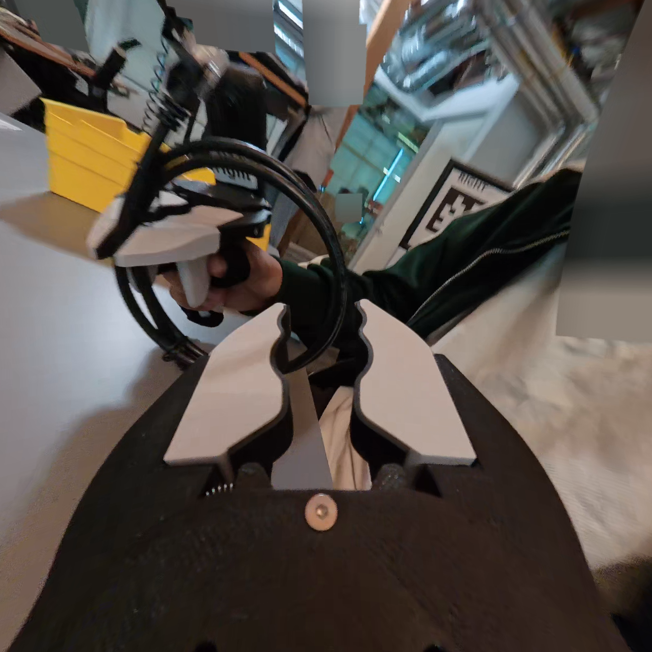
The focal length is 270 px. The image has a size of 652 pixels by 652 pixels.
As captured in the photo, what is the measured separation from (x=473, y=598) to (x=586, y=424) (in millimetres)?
244

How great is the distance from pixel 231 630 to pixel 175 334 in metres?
0.15

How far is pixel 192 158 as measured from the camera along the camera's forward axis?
123 millimetres

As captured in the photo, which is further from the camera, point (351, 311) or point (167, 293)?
point (351, 311)

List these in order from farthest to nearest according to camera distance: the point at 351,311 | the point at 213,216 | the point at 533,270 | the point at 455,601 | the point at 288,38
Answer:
the point at 288,38 → the point at 351,311 → the point at 533,270 → the point at 213,216 → the point at 455,601

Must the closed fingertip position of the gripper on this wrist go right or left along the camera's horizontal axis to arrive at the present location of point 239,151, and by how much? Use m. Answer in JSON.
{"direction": "left", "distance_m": 0.037}

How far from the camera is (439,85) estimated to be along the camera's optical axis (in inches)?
139.91

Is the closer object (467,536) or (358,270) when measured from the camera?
(467,536)

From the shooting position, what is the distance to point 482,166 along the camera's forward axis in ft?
9.10

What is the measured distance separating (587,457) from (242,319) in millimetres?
347

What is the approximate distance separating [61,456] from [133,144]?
0.57 metres

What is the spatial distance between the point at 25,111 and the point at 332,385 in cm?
427.4

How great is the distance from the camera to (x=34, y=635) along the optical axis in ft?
0.13

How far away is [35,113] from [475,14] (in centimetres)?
405.8

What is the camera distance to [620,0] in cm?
183.5

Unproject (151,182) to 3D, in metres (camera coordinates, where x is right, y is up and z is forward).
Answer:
(-0.081, 0.066, 0.126)

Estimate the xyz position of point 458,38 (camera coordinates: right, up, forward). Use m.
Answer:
(1.246, 2.692, 2.564)

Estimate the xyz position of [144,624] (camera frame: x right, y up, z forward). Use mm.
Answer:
(-25, -42, 38)

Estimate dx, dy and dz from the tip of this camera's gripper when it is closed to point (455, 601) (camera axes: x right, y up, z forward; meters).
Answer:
(0.021, -0.050, -0.104)

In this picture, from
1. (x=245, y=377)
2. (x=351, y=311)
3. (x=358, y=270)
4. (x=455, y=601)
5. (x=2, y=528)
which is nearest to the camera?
(x=455, y=601)

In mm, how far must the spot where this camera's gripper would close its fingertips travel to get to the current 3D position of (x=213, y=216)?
100

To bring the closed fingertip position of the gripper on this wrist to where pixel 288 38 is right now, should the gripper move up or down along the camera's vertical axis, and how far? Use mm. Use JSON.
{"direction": "up", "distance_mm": 4650}

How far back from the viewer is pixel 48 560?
4.47 inches

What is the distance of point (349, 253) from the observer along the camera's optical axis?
4655 mm

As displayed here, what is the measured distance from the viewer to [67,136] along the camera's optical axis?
327 millimetres

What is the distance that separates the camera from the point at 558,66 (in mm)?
2007

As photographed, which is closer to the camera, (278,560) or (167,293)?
(278,560)
